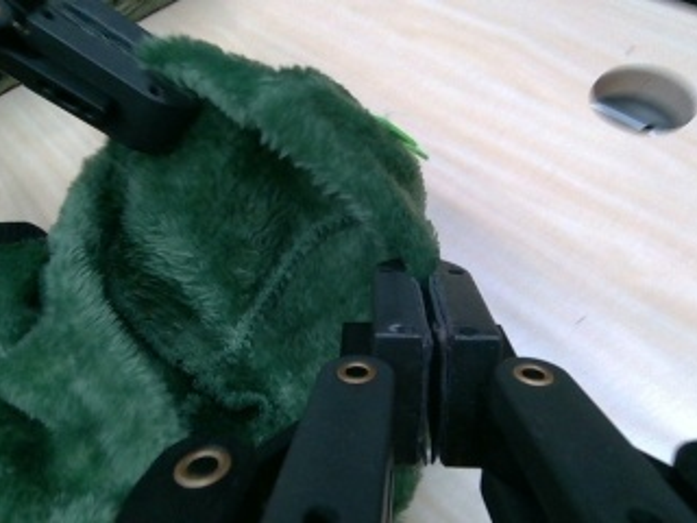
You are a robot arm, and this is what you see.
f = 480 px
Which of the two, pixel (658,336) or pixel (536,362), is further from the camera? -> I think pixel (658,336).
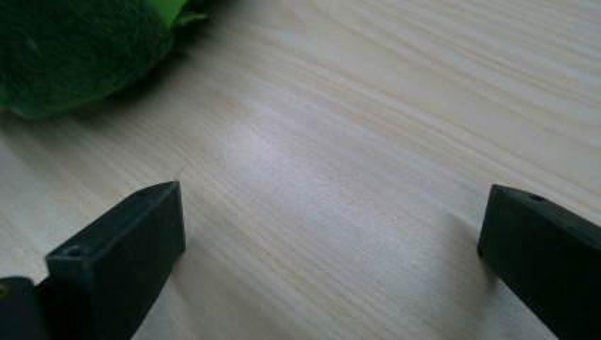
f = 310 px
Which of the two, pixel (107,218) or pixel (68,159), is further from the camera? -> I think pixel (68,159).
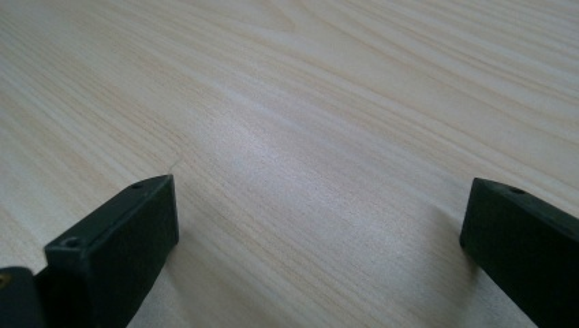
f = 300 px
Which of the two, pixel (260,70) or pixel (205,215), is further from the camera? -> I think pixel (260,70).
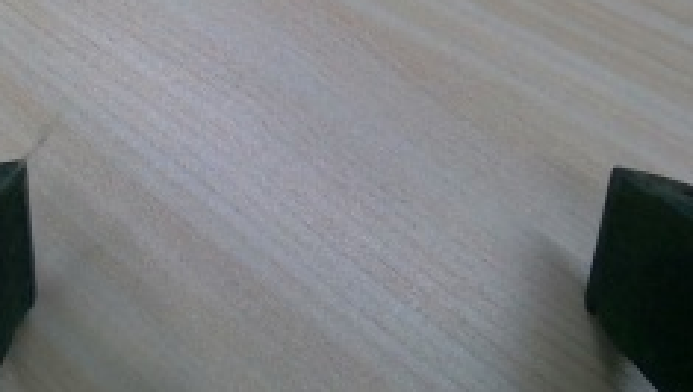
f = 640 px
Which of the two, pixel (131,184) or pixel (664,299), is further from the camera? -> I think pixel (131,184).
